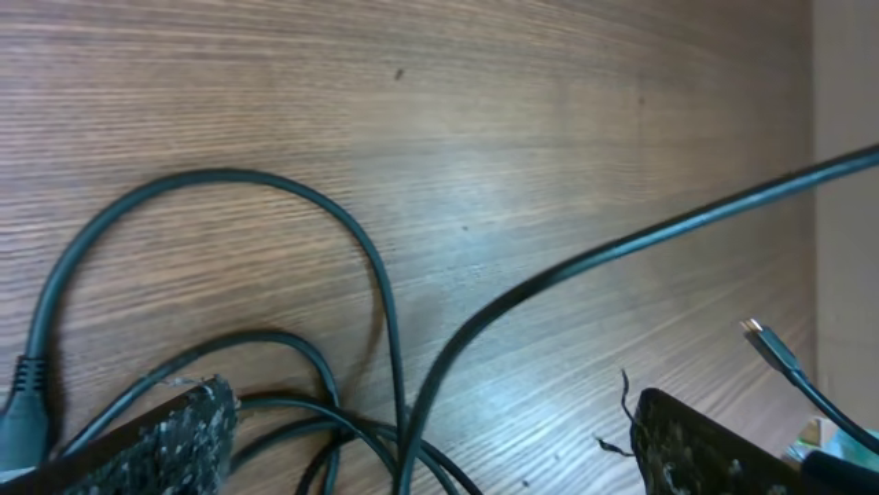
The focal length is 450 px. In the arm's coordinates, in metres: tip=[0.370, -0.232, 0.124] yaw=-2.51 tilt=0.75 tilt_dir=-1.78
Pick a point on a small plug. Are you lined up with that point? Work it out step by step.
Small plug: at (25, 413)
Going straight down, the gripper lands at: (271, 322)
Error right in the image ≈ -0.084 m
Error up in the image ≈ -0.023 m
Image right, in the arm's axes = (cos(yaw), sin(yaw)) = (cos(-2.51), sin(-2.51)) = (-0.807, -0.590)
Image up, in the arm's axes = (-sin(yaw), cos(yaw)) = (0.590, -0.807)
Move = error right × image right + error up × image up = -0.084 × (-0.807, -0.590) + (-0.023) × (0.590, -0.807) = (0.054, 0.068) m
Goal = tip + move = (0.370, -0.232) + (0.054, 0.068) = (0.424, -0.164) m
Length of the move = √(0.054² + 0.068²) = 0.087 m
Lined up (within 0.02 m)? 0.087 ≥ 0.02, so no
